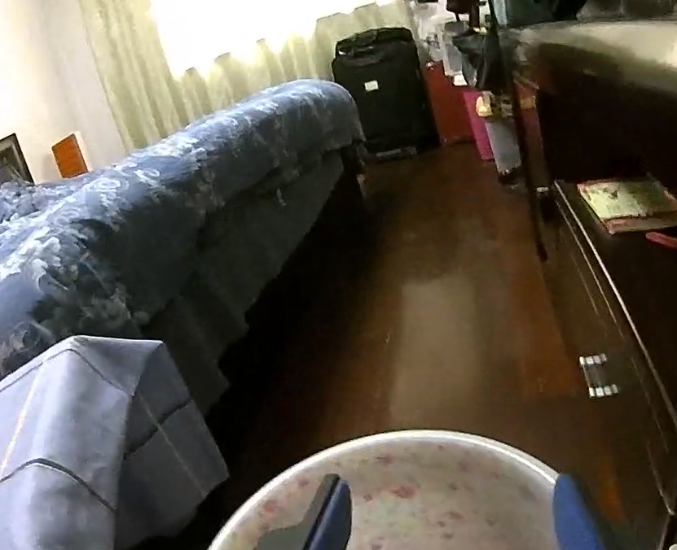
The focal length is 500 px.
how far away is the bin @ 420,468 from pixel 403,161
It's about 2.522 meters.
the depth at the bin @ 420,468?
It's 0.281 meters away.
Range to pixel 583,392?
I'd estimate 0.816 meters.
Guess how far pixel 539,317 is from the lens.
Estimated at 1.072 meters.
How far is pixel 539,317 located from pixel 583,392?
Looks like 0.282 meters.
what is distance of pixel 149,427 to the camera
It's about 0.490 meters away.
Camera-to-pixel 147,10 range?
Depth: 2.880 meters.
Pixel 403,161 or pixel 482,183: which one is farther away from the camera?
I'd go with pixel 403,161.
